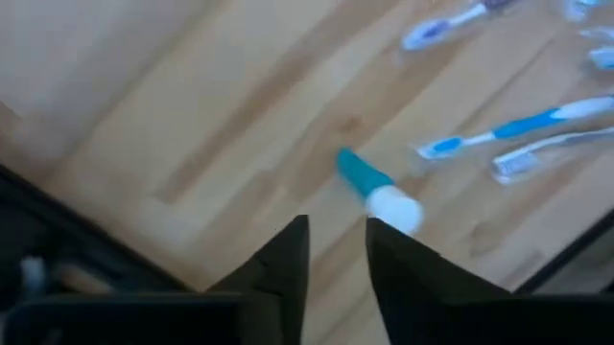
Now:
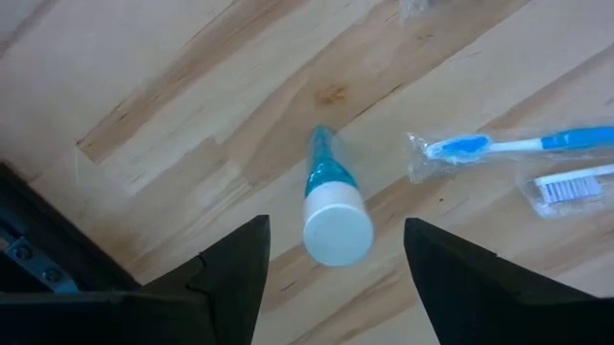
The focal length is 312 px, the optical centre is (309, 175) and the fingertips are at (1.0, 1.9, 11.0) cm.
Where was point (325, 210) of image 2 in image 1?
[390, 203]
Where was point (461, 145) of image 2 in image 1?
[445, 145]
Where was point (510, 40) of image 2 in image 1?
[463, 70]
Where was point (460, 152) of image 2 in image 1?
[444, 150]
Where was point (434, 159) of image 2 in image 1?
[428, 158]
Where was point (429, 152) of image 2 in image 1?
[423, 154]
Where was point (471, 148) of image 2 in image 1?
[450, 146]
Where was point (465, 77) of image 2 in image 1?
[438, 98]
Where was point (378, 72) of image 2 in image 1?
[379, 103]
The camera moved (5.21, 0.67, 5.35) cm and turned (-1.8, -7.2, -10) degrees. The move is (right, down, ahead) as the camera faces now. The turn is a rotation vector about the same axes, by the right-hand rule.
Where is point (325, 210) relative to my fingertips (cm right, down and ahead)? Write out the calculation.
Match in image 1: (390, 203)
Lens distortion: small
Corrected for the turn = (390, 203) rotated by (1.8, 7.2, 10) degrees = (427, 212)
Disparity in x = 427 - 325 = 102 px
Pixels from centre = 427 - 309 = 118 px
Depth = (focal length × move right - pixels from centre × move ahead) / disparity = (312 × 5.21 - 118 × 5.35) / 102 = (1625.52 - 631.3) / 102 = 994.22 / 102 = 9.7 cm
Right of the camera = (x - centre x) × depth / focal length = (325 - 309) × 9.7 / 312 = 0.5 cm
Down from the camera = (y - centre y) × depth / focal length = (210 - 175) × 9.7 / 312 = 1.1 cm
From the fingertips = (right, down, depth) - fingertips = (0.5, 1.1, 9.7) - (1.0, 1.9, 11.0) = (-0.5, -0.8, -1.3) cm
Is that point where the fingertips would close? maybe
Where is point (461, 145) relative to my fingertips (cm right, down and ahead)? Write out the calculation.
Match in image 1: (445, 145)
Lens distortion: small
Corrected for the turn = (445, 145) rotated by (1.8, 7.2, 10) degrees = (499, 162)
Disparity in x = 499 - 461 = 38 px
Pixels from centre = 499 - 309 = 190 px
Depth = (focal length × move right - pixels from centre × move ahead) / disparity = (312 × 5.21 - 190 × 5.35) / 38 = (1625.52 - 1016.5) / 38 = 609.02 / 38 = 16.0 cm
Right of the camera = (x - centre x) × depth / focal length = (461 - 309) × 16.0 / 312 = 7.8 cm
Down from the camera = (y - centre y) × depth / focal length = (145 - 175) × 16.0 / 312 = -1.5 cm
From the fingertips = (right, down, depth) - fingertips = (7.8, -1.5, 16.0) - (1.0, 1.9, 11.0) = (6.8, -3.4, 5.0) cm
Is that point where the fingertips would close? no
